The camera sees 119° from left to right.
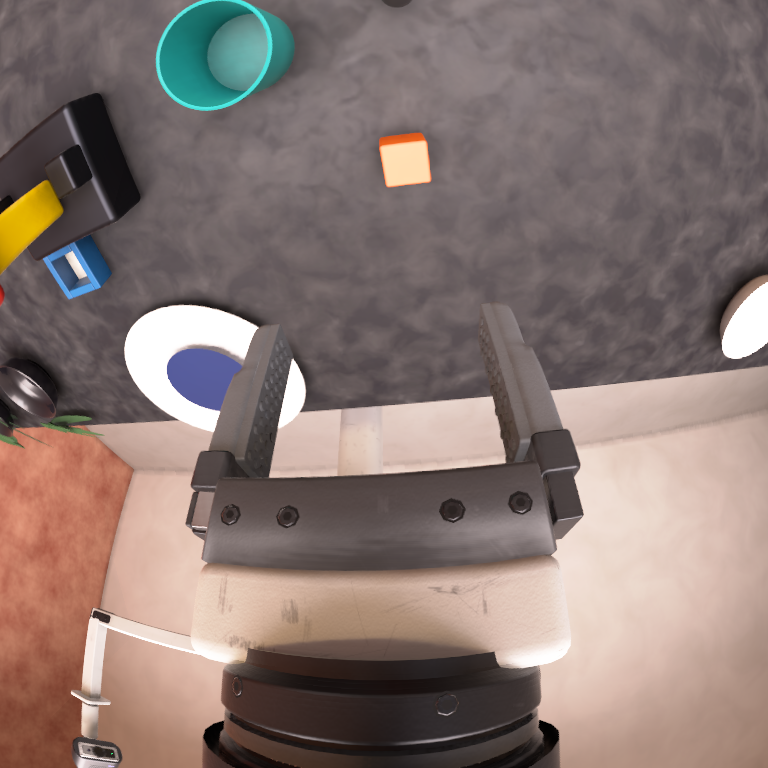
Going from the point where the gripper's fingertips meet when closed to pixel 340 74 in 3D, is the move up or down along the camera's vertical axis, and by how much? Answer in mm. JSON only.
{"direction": "up", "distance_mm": 247}

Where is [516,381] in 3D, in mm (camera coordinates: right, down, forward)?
(36, -1, 95)

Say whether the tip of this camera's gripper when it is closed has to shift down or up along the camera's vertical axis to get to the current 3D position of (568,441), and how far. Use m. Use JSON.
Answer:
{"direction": "down", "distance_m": 0.033}

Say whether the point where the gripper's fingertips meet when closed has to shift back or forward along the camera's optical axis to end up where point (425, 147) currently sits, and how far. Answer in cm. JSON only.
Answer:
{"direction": "forward", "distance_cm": 13.2}

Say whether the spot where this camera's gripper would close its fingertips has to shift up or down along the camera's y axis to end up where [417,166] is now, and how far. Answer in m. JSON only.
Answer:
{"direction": "up", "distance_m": 0.165}

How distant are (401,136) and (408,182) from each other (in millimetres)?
46

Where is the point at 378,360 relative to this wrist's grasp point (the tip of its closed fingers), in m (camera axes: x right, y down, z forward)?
(-0.007, -0.014, 0.388)

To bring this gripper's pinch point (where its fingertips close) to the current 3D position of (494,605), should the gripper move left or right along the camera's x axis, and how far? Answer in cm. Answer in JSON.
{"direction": "right", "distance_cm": 1.9}

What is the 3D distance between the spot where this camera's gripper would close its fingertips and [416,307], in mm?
327

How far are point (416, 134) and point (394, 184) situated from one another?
0.054m

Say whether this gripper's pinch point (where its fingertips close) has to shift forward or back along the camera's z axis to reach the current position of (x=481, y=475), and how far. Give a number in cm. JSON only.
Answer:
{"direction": "back", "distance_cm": 6.1}

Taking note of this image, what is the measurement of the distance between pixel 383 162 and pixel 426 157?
36 millimetres

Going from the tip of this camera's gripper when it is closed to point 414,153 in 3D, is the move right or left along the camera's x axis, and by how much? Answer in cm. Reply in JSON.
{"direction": "right", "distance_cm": 2.6}

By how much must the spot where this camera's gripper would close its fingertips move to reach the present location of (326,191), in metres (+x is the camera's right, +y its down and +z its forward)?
(-0.056, -0.171, 0.199)

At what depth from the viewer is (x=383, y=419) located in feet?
6.630

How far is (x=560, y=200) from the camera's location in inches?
12.88

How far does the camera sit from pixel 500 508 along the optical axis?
0.063 meters

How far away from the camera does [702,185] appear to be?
0.279m

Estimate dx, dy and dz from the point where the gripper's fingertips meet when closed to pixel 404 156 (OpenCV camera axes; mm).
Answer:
(18, -170, 138)

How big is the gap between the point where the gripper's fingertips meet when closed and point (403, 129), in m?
0.261
